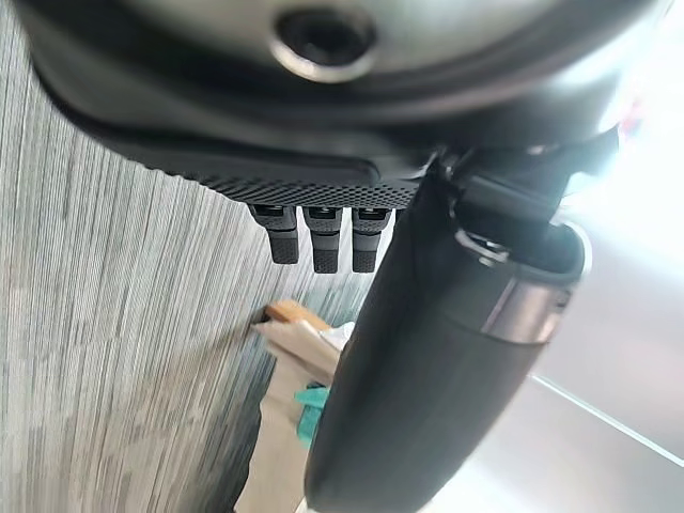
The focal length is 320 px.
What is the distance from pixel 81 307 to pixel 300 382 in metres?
0.69

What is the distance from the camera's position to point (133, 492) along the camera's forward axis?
1.22 metres

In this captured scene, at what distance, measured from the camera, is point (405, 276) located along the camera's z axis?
0.06m

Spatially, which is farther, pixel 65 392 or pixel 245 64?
pixel 65 392

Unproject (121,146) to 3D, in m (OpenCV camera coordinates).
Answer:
(-0.044, -0.023, 0.060)

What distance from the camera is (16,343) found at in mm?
638

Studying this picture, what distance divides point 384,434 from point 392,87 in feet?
0.22

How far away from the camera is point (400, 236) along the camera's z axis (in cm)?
6.5

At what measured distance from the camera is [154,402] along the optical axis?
3.480 feet

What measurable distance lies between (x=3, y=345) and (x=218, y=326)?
0.55 m

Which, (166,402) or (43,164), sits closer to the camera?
(43,164)

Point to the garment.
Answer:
(311, 410)

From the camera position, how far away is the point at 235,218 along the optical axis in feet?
3.08

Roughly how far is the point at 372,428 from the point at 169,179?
812 mm

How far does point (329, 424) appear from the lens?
8.1 centimetres

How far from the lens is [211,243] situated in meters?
0.91

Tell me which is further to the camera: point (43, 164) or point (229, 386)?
point (229, 386)

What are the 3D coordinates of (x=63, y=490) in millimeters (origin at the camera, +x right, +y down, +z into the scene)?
(-862, 646, 928)
